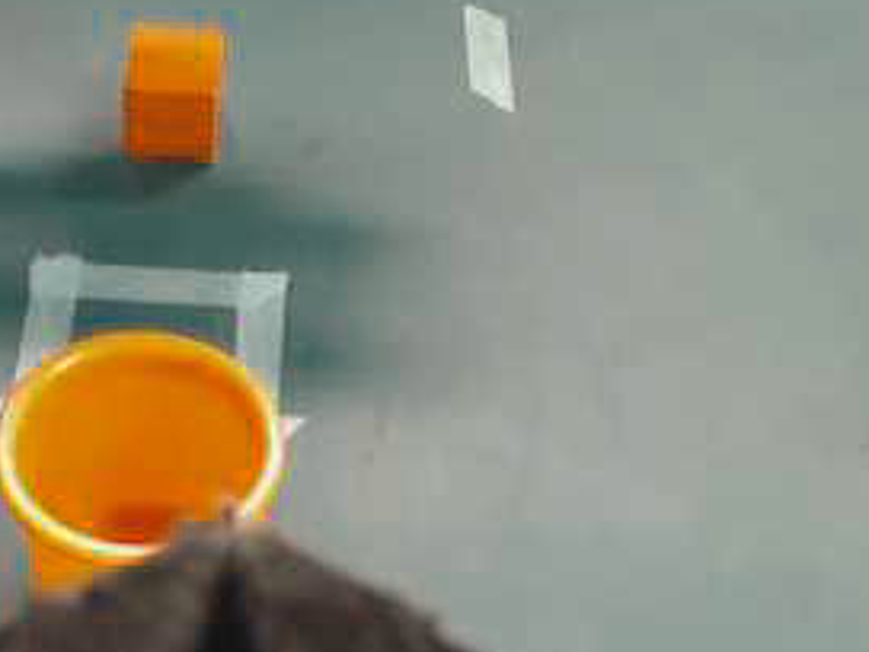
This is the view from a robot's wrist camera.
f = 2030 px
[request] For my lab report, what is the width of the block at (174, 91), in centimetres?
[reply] roughly 2.8 cm
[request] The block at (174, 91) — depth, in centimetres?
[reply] roughly 56.5 cm
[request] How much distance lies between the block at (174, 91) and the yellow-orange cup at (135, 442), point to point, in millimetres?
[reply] roughly 147 mm
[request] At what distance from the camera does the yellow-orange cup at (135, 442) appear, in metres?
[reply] roughly 0.458 m
